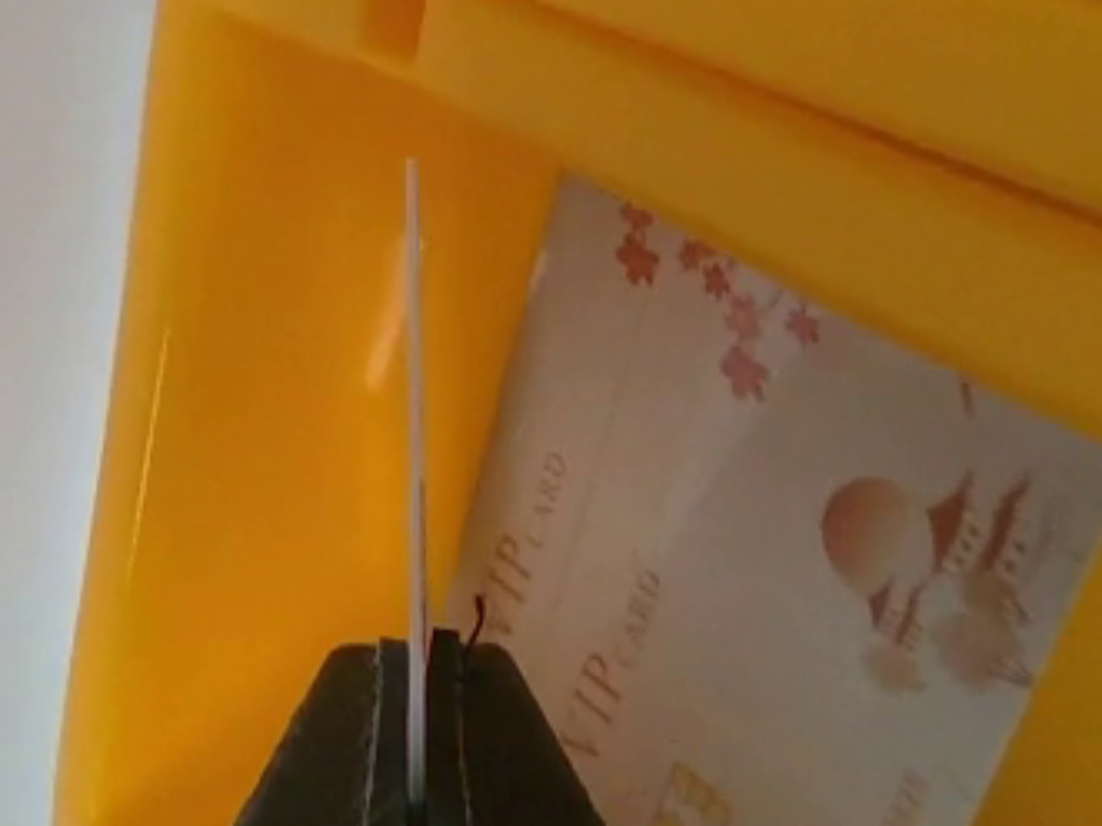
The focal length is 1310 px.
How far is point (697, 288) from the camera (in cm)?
14.7
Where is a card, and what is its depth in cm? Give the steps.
Position in the image: (777, 561)
Edges: (478, 491), (999, 752)
Size in the image = sqrt((999 - 478)^2 + (752 - 491)^2) = 583 px
Actual size ≈ 6.9 cm
Depth = focal length * actual size / size in the image = 1310 * 6.9 / 583 = 15.5 cm
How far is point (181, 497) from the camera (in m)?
0.148
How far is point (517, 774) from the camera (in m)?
0.070
